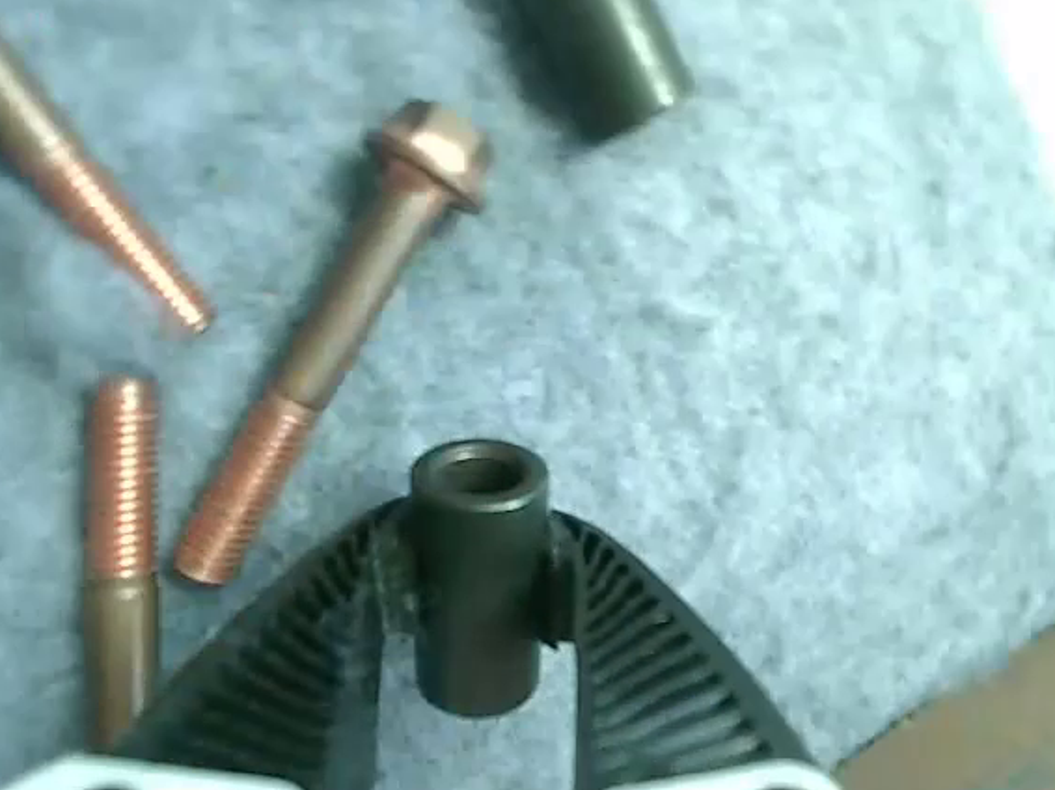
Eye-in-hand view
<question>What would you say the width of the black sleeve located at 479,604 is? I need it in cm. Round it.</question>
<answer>2 cm.</answer>
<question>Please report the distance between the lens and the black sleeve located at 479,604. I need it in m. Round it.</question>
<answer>0.11 m.</answer>
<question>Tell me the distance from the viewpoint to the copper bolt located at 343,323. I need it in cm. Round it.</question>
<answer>12 cm.</answer>
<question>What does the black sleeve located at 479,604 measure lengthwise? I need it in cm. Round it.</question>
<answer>4 cm.</answer>
